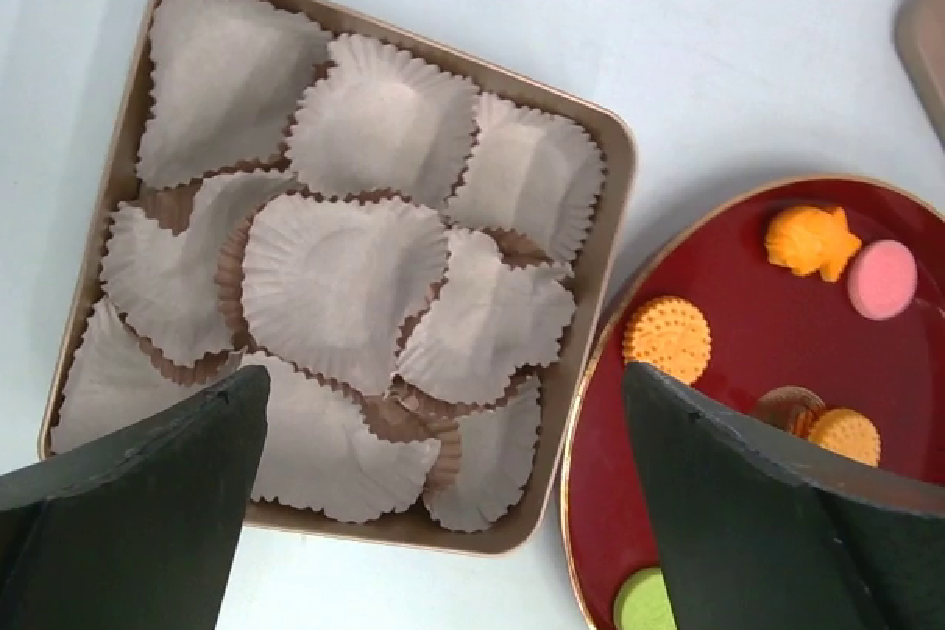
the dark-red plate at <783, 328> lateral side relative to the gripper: right
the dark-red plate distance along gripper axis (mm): 120
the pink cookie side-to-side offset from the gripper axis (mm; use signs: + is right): +248
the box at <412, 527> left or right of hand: left
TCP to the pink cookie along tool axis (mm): 151
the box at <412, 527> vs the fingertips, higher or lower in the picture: lower
